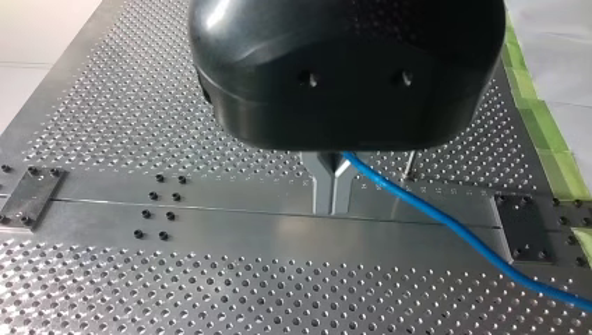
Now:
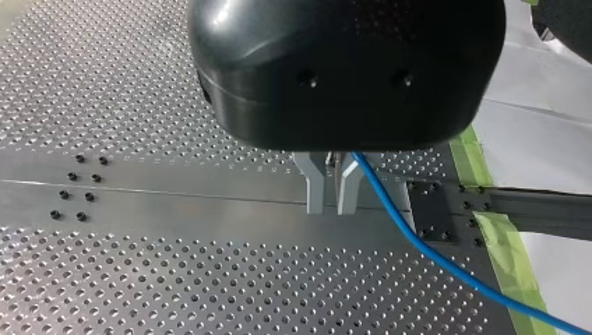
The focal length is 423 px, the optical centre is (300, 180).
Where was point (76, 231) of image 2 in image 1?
[158, 250]
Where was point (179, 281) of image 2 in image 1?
[261, 301]
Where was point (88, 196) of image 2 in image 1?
[169, 215]
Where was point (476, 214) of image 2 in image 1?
[575, 230]
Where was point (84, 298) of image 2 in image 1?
[169, 318]
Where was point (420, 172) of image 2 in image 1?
[509, 185]
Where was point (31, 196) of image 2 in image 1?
[115, 215]
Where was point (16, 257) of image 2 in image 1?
[103, 276]
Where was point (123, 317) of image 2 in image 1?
out of view
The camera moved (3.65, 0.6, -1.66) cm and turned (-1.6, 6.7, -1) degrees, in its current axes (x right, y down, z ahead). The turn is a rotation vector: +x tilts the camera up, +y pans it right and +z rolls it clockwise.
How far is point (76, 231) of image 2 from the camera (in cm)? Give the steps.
In image 1: (158, 250)
Lens distortion: small
Corrected for the turn = (158, 250) rotated by (1.6, -6.7, 1) degrees = (100, 238)
Shift in x = 100 − 76 = 24 px
Pixels from centre = 100 − 300 = -200 px
Depth = (focal length × move right − pixels from centre × move ahead) ÷ shift = (423 × 3.65 − (-200) × (-1.66)) ÷ 24 = (1543.95 − 332) ÷ 24 = 1211.95 ÷ 24 = 50.5 cm
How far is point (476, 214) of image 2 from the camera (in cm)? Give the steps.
In image 1: (575, 230)
Lens distortion: small
Corrected for the turn = (575, 230) rotated by (1.6, -6.7, 1) degrees = (508, 219)
Shift in x = 508 − 476 = 32 px
Pixels from centre = 508 − 300 = 208 px
Depth = (focal length × move right − pixels from centre × move ahead) ÷ shift = (423 × 3.65 − 208 × (-1.66)) ÷ 32 = (1543.95 − (-345.28)) ÷ 32 = 1889.23 ÷ 32 = 59.0 cm
